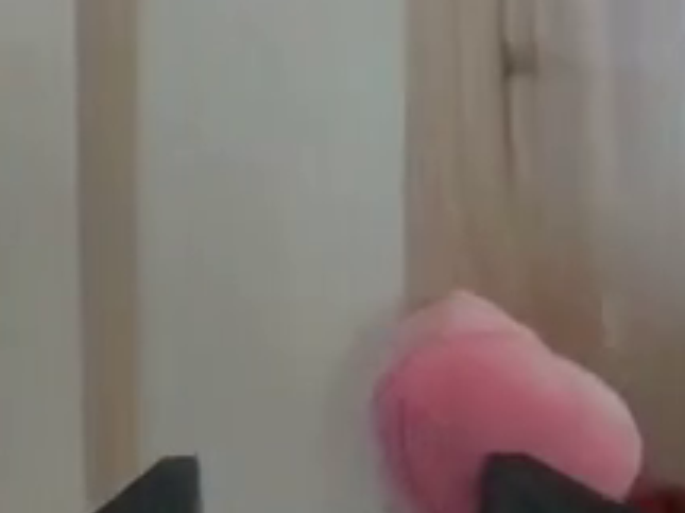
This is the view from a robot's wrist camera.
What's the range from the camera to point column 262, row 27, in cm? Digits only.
13.3

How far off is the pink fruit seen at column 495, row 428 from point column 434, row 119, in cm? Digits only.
4.0

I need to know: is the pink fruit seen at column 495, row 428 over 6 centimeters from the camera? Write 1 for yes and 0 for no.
1

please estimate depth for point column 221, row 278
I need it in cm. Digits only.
13.5

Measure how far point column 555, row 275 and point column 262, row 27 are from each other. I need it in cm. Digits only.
4.9

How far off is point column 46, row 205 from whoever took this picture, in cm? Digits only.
13.5

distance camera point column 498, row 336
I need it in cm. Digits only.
12.6

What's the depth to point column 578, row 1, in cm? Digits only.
13.1

